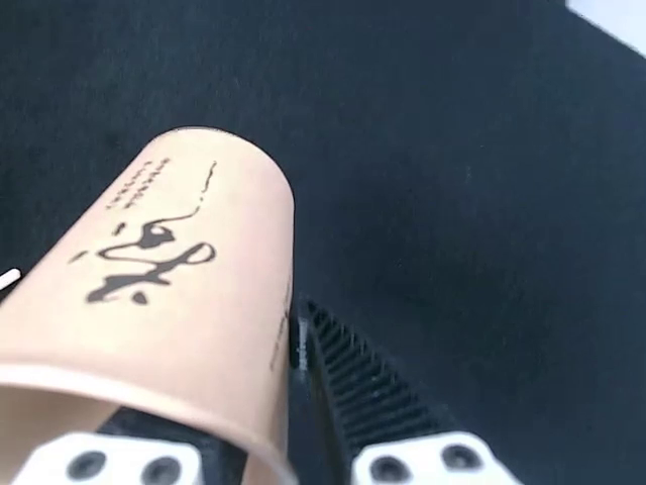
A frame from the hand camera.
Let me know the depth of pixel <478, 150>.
roughly 14.1 in

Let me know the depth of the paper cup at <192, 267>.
roughly 4.2 in

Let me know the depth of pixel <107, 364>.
roughly 3.2 in

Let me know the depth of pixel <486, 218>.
roughly 14.0 in

